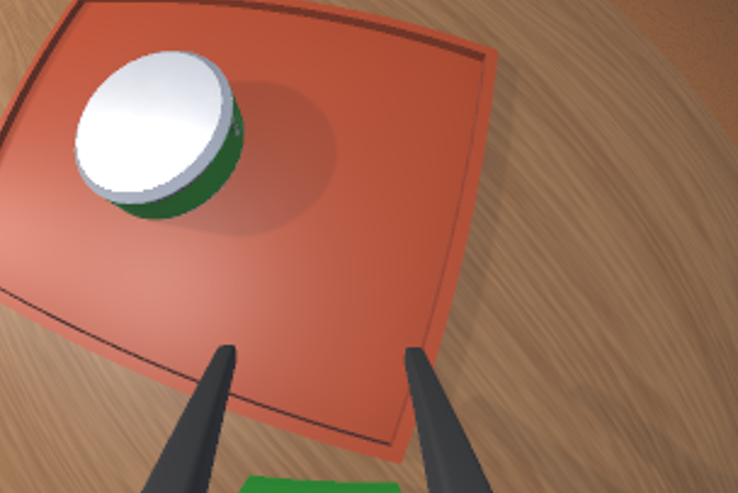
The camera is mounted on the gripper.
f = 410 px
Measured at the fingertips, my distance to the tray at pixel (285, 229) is 3.3 in.
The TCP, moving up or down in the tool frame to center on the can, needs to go 2.2 in up.
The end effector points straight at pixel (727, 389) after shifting 10.8 in right and 2.6 in down.
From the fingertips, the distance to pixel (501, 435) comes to 4.6 in.
